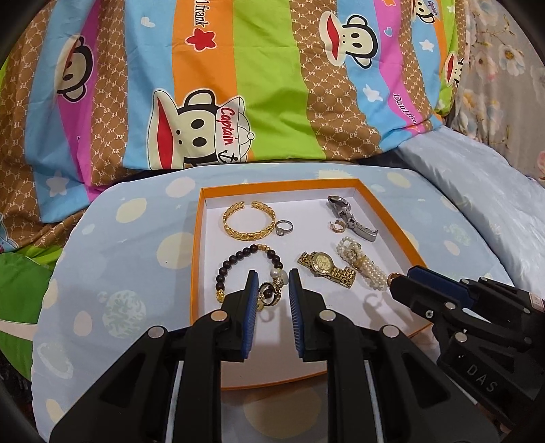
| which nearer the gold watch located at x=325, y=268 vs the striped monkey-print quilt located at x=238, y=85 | the gold watch |
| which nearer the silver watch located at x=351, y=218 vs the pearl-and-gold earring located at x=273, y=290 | the pearl-and-gold earring |
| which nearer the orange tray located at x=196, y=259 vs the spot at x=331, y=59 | the orange tray located at x=196, y=259 |
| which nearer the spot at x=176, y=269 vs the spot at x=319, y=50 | the spot at x=176, y=269 |
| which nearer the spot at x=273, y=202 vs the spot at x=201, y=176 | the spot at x=273, y=202 |
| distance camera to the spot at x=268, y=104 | 15.0 inches |
